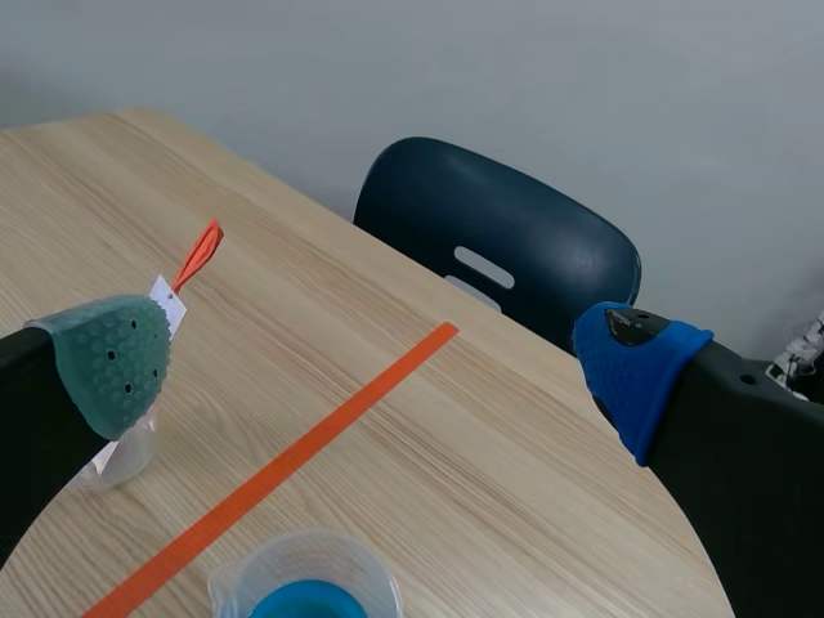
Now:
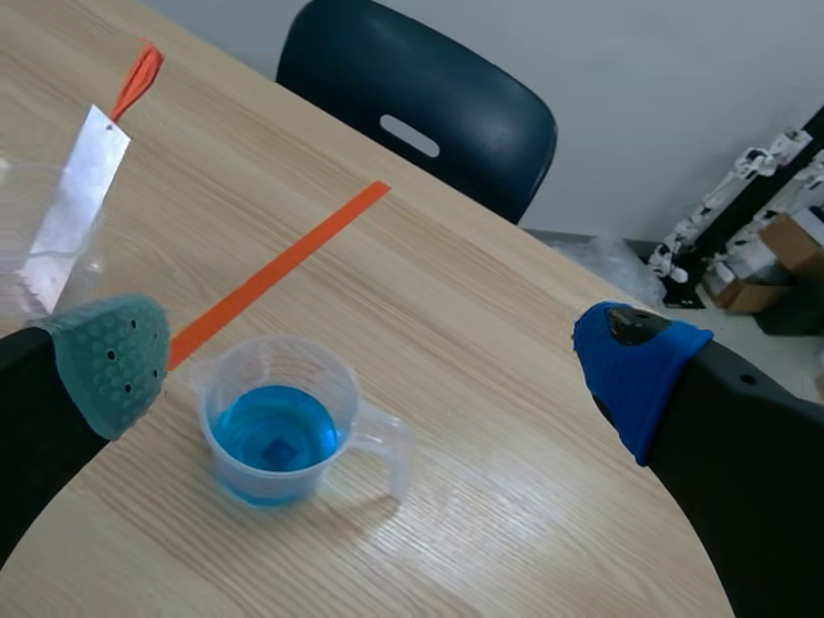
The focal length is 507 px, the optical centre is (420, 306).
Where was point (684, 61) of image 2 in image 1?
[780, 175]
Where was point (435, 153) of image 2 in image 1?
[510, 285]
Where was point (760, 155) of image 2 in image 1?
out of view
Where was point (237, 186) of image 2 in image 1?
[302, 331]
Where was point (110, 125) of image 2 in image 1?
[171, 294]
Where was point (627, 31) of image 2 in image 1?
[713, 150]
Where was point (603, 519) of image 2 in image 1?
out of view
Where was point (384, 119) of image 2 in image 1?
[458, 250]
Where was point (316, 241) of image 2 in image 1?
[376, 392]
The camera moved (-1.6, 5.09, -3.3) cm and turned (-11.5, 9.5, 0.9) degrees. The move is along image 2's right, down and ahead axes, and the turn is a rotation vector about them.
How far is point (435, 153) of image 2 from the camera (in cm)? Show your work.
Match in image 1: (510, 285)
Lens distortion: small
With the camera's turn undone = (510, 285) rotated by (11.5, -9.5, -0.9) degrees = (425, 181)
Disparity in y = 181 - 153 = 28 px
Pixels from centre = 181 - 306 = -125 px
Depth = (focal length × move down - pixels from centre × move ahead) / disparity = (507 × 5.09 - (-125) × (-3.3)) / 28 = (2580.63 - 412.5) / 28 = 2168.13 / 28 = 77.4 cm
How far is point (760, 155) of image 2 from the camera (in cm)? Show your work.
Match in image 1: out of view, so can't triangulate
Depth by eye ≈ 145.0 cm
